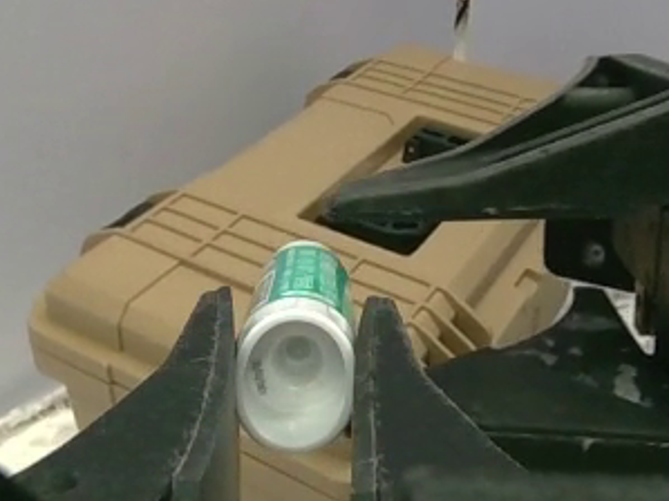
**Question:** Estimate the camera's range to the spot at pixel (171, 388).
1) 4 inches
2) 7 inches
**Answer:** 1) 4 inches

**Question:** Estimate the camera's range to the spot at pixel (274, 150).
1) 9 inches
2) 5 inches
3) 15 inches
4) 24 inches
**Answer:** 4) 24 inches

**Question:** Estimate the camera's range to the spot at pixel (318, 414).
1) 4 inches
2) 2 inches
**Answer:** 1) 4 inches

**Question:** Estimate the camera's range to the spot at pixel (19, 115).
1) 24 inches
2) 14 inches
**Answer:** 1) 24 inches

**Question:** Estimate the camera's range to the spot at pixel (551, 148).
1) 5 inches
2) 7 inches
**Answer:** 2) 7 inches

**Question:** Estimate the camera's range to the spot at pixel (79, 19).
1) 10 inches
2) 24 inches
3) 15 inches
**Answer:** 2) 24 inches

**Question:** How far do you reckon the spot at pixel (19, 115) is from the spot at pixel (171, 388)?
1) 22 inches
2) 12 inches
**Answer:** 1) 22 inches

**Question:** dist the spot at pixel (159, 159) to the spot at pixel (551, 148)?
1) 23 inches
2) 11 inches
3) 3 inches
4) 5 inches
**Answer:** 1) 23 inches

